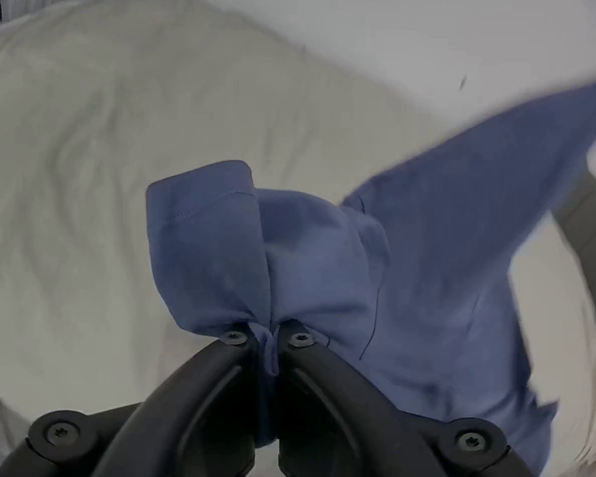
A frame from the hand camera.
> What distance separates the spot at (86,85) from the camera (m)?
The depth is 0.315 meters.
> Would you say the spot at (195,165) or the spot at (501,33) is farther from the camera?
The spot at (501,33) is more distant.
> Estimate the distance between the camera and the spot at (196,32). I need it in m.
Its depth is about 0.578 meters.
